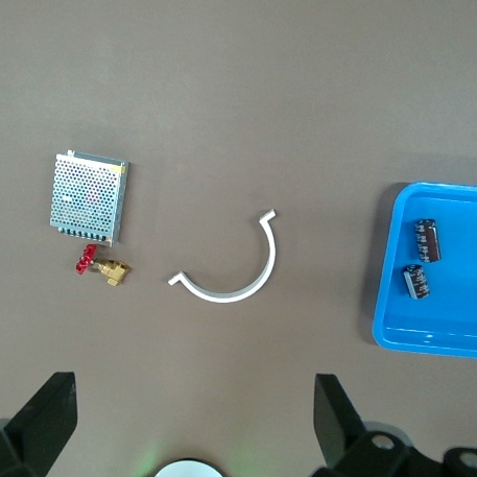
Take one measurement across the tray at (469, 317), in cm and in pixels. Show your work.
Physical size ≈ 26.4 cm
Edge pixels: (460, 356), (476, 187)
Size in pixels = sqrt((476 - 460)^2 + (356 - 187)^2) = 170 px
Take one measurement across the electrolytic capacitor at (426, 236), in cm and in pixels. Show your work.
Physical size ≈ 6.5 cm
Edge pixels: (424, 219), (430, 261)
Size in pixels = sqrt((430 - 424)^2 + (261 - 219)^2) = 42 px
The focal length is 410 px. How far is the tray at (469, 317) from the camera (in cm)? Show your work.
Depth = focal length * physical size / size in pixels = 410 * 26.4 / 170 = 63.7 cm
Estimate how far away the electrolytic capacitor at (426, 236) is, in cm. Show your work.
Depth = focal length * physical size / size in pixels = 410 * 6.5 / 42 = 63.5 cm
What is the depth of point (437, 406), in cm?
68.4
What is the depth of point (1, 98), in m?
0.615
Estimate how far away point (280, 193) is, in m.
0.623
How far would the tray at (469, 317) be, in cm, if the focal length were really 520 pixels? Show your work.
Depth = focal length * physical size / size in pixels = 520 * 26.4 / 170 = 80.8 cm
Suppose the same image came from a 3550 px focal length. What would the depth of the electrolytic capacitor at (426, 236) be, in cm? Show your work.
Depth = focal length * physical size / size in pixels = 3550 * 6.5 / 42 = 549.4 cm
